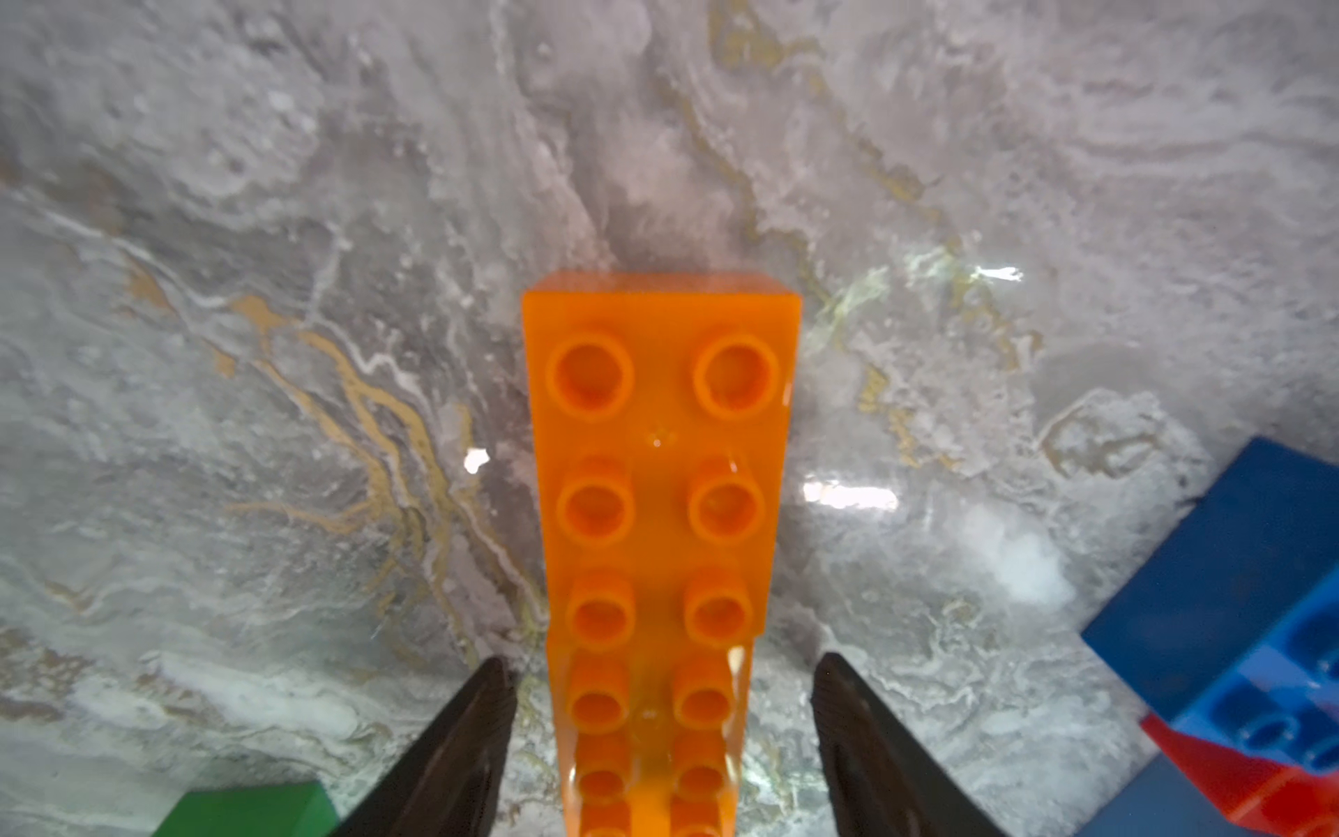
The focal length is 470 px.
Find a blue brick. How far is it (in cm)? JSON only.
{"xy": [1215, 632], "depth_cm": 8.1}
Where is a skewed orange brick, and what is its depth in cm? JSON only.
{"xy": [657, 358], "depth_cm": 5.4}
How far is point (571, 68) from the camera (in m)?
0.060
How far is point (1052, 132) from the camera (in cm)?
6.5
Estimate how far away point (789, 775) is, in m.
0.113
